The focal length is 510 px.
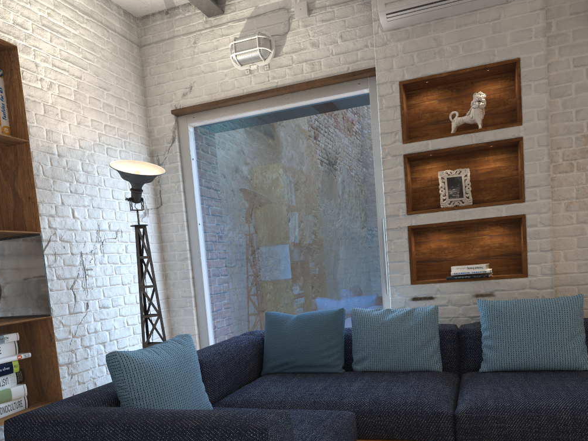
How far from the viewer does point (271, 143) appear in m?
3.94

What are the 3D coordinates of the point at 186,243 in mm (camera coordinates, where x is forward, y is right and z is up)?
(4032, -833, -180)

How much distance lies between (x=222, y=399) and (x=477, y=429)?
1.28 m

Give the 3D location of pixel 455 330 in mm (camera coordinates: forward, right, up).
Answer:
(2919, 942, -629)

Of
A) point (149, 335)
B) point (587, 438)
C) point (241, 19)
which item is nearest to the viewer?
point (587, 438)

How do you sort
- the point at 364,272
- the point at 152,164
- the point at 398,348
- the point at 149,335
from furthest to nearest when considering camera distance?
the point at 364,272, the point at 152,164, the point at 149,335, the point at 398,348

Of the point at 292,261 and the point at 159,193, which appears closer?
the point at 292,261

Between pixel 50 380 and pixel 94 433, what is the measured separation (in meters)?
1.06

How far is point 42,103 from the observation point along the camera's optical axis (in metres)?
3.20

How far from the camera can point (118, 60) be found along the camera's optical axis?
3.95 metres

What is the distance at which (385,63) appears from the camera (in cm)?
340

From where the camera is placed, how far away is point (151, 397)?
6.27 feet

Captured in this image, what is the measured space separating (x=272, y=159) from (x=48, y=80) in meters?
1.51

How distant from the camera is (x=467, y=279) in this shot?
3148 mm

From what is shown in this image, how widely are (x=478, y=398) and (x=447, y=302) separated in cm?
102

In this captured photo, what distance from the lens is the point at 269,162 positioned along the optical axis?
3.93 meters

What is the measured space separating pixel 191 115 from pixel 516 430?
3.15 meters

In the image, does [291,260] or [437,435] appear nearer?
[437,435]

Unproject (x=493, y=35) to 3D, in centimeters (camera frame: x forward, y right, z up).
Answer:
(320, 115, 104)

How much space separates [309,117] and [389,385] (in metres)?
2.08

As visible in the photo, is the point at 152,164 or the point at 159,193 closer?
the point at 152,164

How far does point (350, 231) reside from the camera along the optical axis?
3694 mm

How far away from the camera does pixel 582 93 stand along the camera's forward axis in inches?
125
